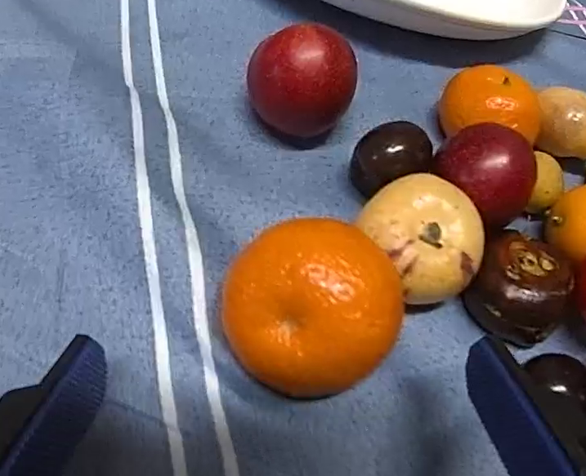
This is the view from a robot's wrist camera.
dist the big orange @ (314, 309) to the white plate @ (449, 11): 16.1 centimeters.
measured distance pixel (262, 111) to pixel (442, 47): 12.5 centimeters.
measured depth of pixel (471, 137): 16.2 centimeters.
distance from camera to pixel (0, 426): 7.4 centimeters.
point-to-point distance pixel (353, 327)–pixel (0, 426): 7.8 centimeters.
the big orange @ (314, 309) depth: 11.3 centimeters.
nearest to cam (pixel (262, 111)|the white plate @ (449, 11)): Pixel (262, 111).
farther item, pixel (353, 327) vs pixel (442, 47): Pixel (442, 47).
